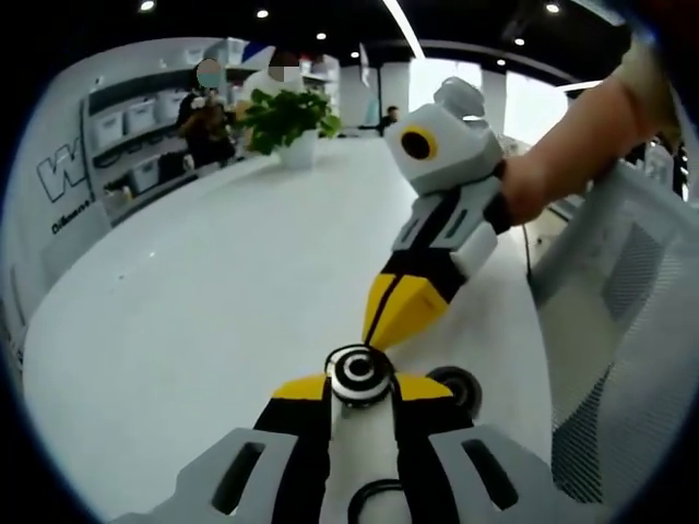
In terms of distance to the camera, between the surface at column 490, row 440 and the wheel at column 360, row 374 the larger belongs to the wheel at column 360, row 374.
